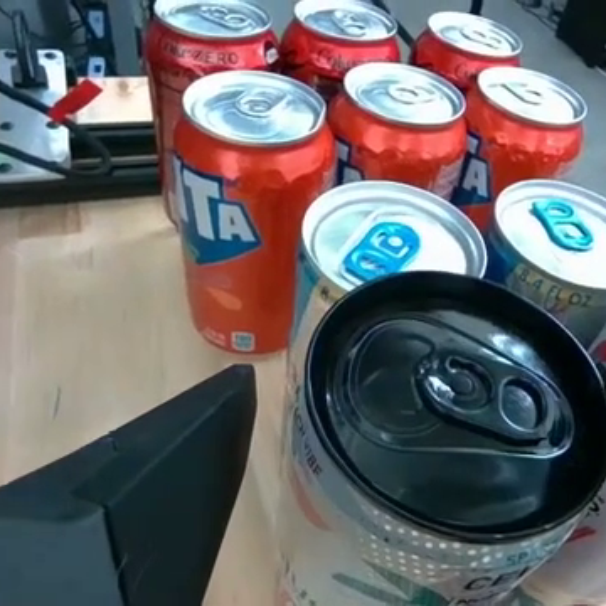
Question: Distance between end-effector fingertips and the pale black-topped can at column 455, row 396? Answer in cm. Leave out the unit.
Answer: 1.4

